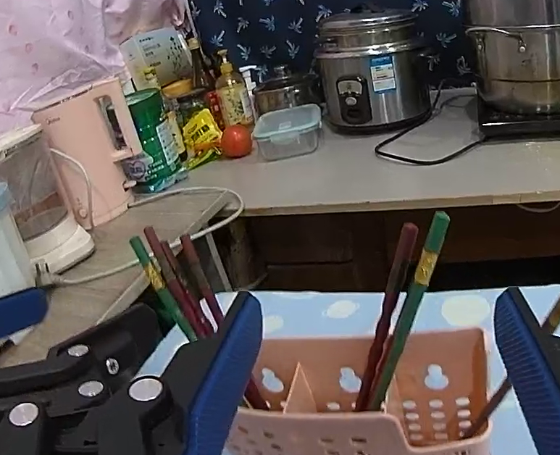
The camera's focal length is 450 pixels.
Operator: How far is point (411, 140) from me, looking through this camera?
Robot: The camera sees point (411, 140) at a depth of 868 millimetres.
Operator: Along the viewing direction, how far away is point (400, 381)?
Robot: The image puts point (400, 381) at a depth of 284 millimetres.
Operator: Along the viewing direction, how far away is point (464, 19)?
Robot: From the viewpoint of this photo, point (464, 19) is 753 millimetres away.
